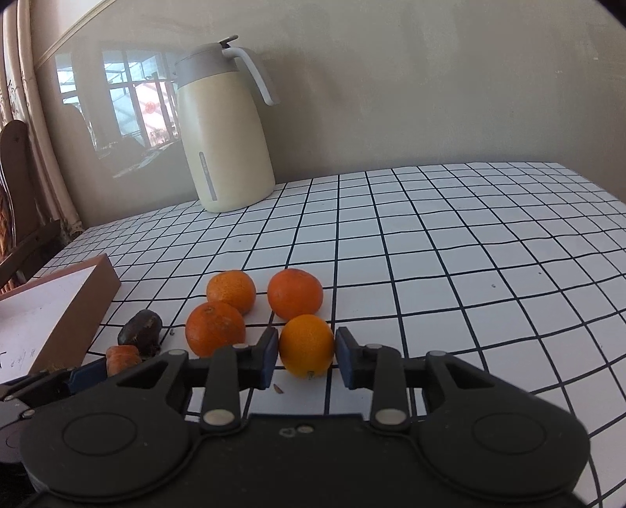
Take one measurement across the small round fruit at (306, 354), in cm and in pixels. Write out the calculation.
Actual size ≈ 3.1 cm
Opposite edges: (306, 314), (306, 378)
Apparent size = 378 - 314 = 64 px
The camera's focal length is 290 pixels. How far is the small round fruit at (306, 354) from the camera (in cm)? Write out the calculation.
Depth = focal length * actual size / apparent size = 290 * 3.1 / 64 = 14.0 cm
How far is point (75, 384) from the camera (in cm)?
13.4
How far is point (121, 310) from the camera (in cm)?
26.6
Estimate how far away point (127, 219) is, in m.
0.576
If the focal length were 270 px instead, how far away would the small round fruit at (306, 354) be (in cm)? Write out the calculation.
Depth = focal length * actual size / apparent size = 270 * 3.1 / 64 = 13.1 cm
